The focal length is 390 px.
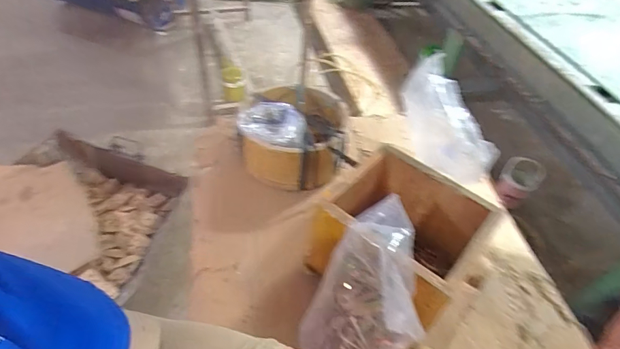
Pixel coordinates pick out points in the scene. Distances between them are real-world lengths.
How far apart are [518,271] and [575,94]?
1.27 m

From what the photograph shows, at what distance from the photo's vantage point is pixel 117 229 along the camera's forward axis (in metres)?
1.53

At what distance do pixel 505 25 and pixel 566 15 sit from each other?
0.58 m

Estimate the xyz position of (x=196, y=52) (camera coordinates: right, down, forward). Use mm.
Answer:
(-780, -840, 2652)

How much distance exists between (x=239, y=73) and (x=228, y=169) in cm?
148.5

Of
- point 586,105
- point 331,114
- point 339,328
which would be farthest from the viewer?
point 586,105

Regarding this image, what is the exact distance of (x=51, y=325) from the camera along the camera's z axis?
0.25 metres

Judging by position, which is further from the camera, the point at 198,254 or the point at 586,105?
the point at 586,105

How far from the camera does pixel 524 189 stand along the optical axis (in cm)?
187.3

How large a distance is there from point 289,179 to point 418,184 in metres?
0.26

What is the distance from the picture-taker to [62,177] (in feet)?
5.38

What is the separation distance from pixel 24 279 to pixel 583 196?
2.22 m

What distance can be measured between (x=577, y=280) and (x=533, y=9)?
55.98 inches

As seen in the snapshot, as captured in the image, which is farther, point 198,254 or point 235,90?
point 235,90

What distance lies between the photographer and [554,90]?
172.8cm

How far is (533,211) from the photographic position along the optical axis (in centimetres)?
202.1

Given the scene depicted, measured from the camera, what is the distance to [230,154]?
868mm

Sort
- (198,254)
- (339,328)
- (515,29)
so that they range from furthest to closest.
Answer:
(515,29) → (198,254) → (339,328)

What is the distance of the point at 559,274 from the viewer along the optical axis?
5.510ft

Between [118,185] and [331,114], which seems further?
[118,185]

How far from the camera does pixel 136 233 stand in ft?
5.05

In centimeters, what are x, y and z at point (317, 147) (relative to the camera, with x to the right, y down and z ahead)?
(1.4, -5.0, 72.6)

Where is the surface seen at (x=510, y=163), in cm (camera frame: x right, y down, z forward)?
(102.1, -5.5, 196.1)
